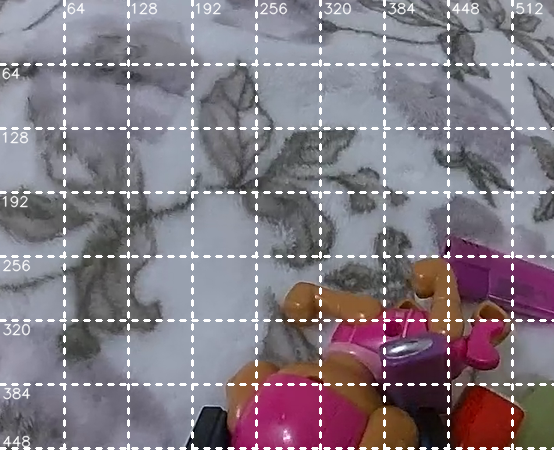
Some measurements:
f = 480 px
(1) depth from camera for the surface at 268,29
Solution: 7.5 inches
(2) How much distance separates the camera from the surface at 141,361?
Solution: 4.9 inches
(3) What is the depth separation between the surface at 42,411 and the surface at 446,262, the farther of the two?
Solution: 1.1 inches
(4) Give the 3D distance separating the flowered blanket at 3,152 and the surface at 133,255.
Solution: 2.4 inches
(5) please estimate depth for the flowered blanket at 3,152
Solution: 5.5 inches
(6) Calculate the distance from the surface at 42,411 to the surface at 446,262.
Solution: 4.9 inches
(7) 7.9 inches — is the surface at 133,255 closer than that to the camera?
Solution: yep
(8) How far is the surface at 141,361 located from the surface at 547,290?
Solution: 5.6 inches
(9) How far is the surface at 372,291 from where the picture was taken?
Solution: 5.9 inches
